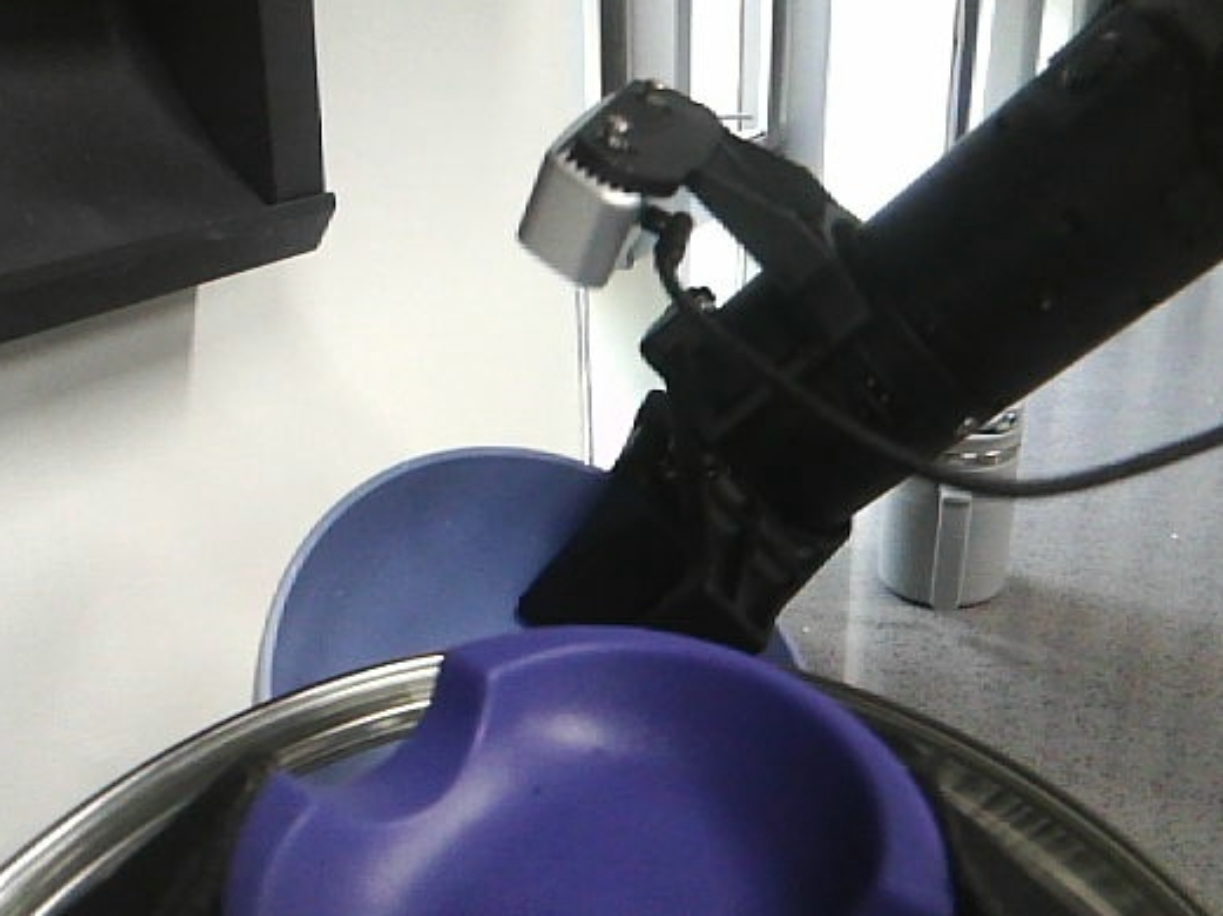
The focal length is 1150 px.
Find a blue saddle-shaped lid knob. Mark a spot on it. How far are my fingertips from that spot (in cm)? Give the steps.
Where the fingertips would meet: pixel (574, 841), depth: about 11.6 cm
Blue saddle-shaped lid knob: pixel (637, 888), depth: about 9.7 cm
Forward = object depth - fingertip depth = 9.7 - 11.6 = -1.9 cm
Right of the fingertips: about 0.5 cm
Down from the fingertips: about -0.2 cm
Total distance = sqrt(forward^2 + right^2 + down^2) = sqrt((-1.9)^2 + 0.5^2 + (-0.2)^2) = 2.0 cm
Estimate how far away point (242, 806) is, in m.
0.10
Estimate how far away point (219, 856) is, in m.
0.09
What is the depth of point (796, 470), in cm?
27.9
